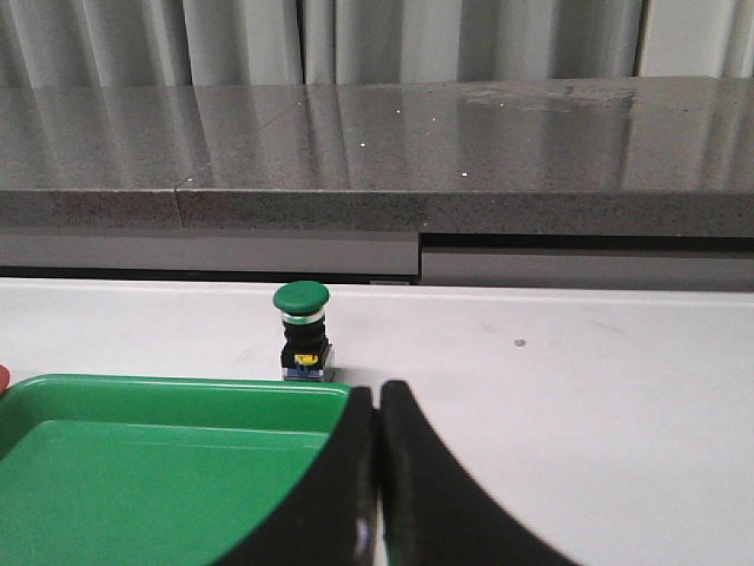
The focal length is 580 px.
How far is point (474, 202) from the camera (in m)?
0.505
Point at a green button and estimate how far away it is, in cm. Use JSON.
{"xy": [299, 297], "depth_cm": 38.7}
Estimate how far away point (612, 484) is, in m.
0.336
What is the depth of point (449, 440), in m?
0.371
